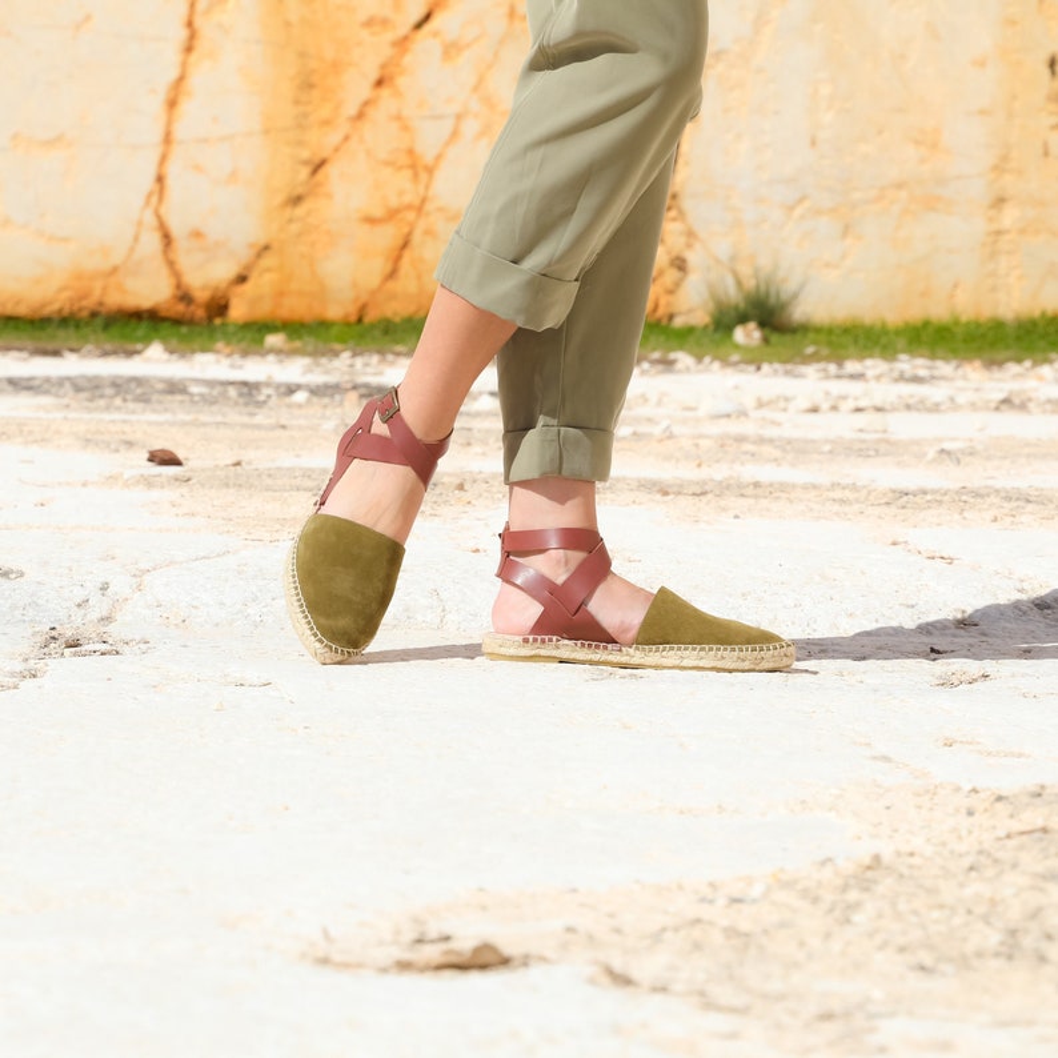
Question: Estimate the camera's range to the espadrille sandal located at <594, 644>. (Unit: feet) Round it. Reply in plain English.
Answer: It's 7 feet away.

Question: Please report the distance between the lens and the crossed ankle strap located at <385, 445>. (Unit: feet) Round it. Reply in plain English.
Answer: Roughly 7 feet.

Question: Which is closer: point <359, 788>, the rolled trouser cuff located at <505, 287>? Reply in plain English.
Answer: I'd say point <359, 788>.

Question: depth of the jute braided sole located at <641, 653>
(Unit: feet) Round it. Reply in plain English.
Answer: 7 feet, roughly.

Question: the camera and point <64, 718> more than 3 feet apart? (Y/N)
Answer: Y

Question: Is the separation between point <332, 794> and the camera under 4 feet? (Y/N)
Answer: N

